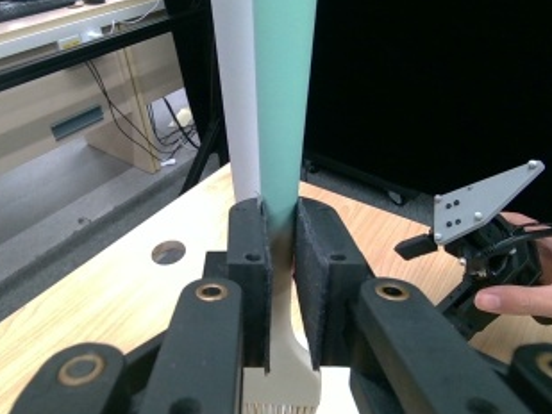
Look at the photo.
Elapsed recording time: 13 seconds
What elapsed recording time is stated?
13 seconds
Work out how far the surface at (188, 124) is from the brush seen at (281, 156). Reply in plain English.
Roughly 1.932 m in a straight line.
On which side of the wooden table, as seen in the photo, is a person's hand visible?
The right side
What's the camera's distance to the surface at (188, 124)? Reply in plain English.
Maybe 1.926 m.
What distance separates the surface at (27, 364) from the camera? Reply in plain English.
It's roughly 0.404 m from the lens.
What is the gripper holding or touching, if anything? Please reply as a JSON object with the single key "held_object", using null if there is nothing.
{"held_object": "brush with a teal and white handle"}
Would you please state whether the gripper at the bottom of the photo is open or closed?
The gripper is closed around an object.
